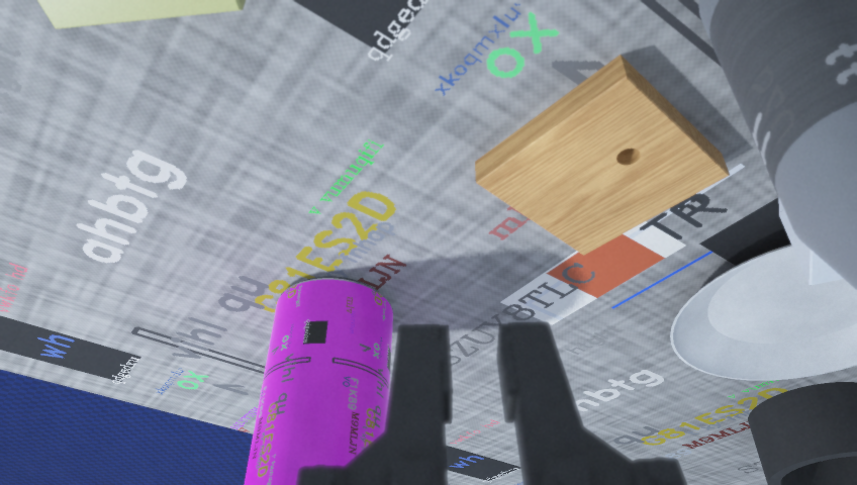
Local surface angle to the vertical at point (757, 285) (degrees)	90
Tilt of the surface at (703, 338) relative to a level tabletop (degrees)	27
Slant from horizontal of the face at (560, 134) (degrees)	0
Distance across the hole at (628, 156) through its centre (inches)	0.4
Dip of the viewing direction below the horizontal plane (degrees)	39
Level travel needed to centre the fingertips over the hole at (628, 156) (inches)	3.9
